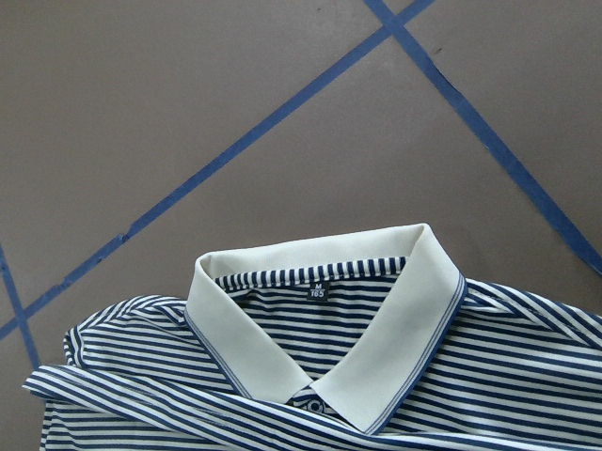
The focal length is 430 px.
please estimate depth for the spot at pixel (421,173)
Reply in plain English. Relative to the camera, the spot at pixel (421,173) sits at a depth of 0.287 m.
please estimate depth for the spot at pixel (146,31)
Reply in plain English. Relative to the camera, the spot at pixel (146,31) sits at a depth of 0.392 m.
please estimate depth for the collar at (320,319)
Reply in plain English. Relative to the camera, the collar at (320,319) sits at a depth of 0.287 m.
please estimate depth for the spot at pixel (71,295)
Reply in plain English. Relative to the camera, the spot at pixel (71,295) sits at a depth of 0.366 m.
please estimate depth for the spot at pixel (372,413)
Reply in plain English. Relative to the camera, the spot at pixel (372,413) sits at a depth of 0.261 m.
please estimate depth for the spot at pixel (501,287)
Reply in plain English. Relative to the camera, the spot at pixel (501,287) sits at a depth of 0.249 m.
Let me know the depth of the spot at pixel (169,436). Reply in plain English. The spot at pixel (169,436) appears at a camera distance of 0.300 m.
If I'm looking through this camera, how far away is the spot at pixel (82,67)? Reply in plain English. The distance from the camera to the spot at pixel (82,67) comes out to 0.411 m.
